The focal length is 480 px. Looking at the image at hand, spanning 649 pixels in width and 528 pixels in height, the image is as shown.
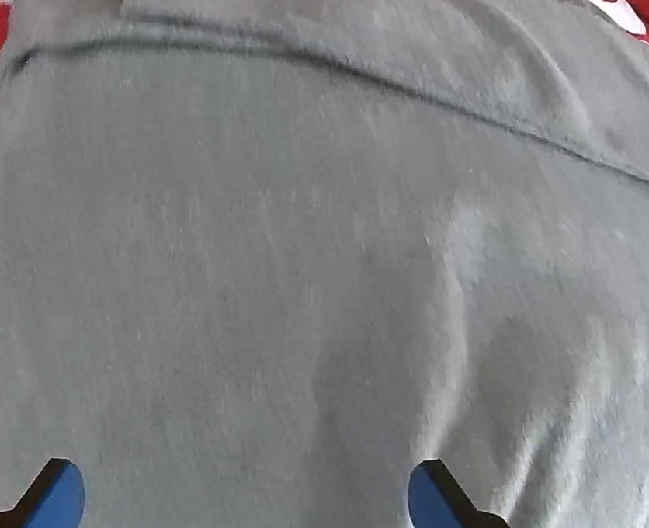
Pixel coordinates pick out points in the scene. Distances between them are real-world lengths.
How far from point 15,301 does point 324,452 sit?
13.0 cm

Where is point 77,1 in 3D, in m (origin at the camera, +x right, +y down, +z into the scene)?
(-0.112, -0.134, 0.187)

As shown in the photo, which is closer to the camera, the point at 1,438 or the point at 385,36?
the point at 1,438

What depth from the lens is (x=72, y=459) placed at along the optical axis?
145mm

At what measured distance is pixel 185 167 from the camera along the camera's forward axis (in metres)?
0.180

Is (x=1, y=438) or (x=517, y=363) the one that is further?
(x=517, y=363)

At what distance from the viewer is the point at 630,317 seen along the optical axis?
8.77 inches

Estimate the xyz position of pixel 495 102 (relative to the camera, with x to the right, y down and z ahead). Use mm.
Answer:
(88, -82, 222)

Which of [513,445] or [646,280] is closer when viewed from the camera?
[513,445]

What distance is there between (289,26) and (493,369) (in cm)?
17.4

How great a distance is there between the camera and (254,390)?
16.5cm

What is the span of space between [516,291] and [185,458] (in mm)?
154

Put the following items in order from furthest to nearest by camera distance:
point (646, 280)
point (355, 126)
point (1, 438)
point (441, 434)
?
point (646, 280) > point (355, 126) > point (441, 434) > point (1, 438)

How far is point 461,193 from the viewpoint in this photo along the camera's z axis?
20.7 centimetres

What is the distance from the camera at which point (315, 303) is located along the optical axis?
0.177m

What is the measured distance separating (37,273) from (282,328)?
9.5 cm

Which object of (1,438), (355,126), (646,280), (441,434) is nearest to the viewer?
(1,438)

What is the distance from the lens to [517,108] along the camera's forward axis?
0.225 meters

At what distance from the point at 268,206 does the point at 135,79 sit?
84mm

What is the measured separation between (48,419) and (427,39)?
0.240 m

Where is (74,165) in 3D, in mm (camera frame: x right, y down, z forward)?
(-96, -42, 169)

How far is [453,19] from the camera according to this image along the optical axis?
0.230 m

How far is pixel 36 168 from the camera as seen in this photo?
164 millimetres
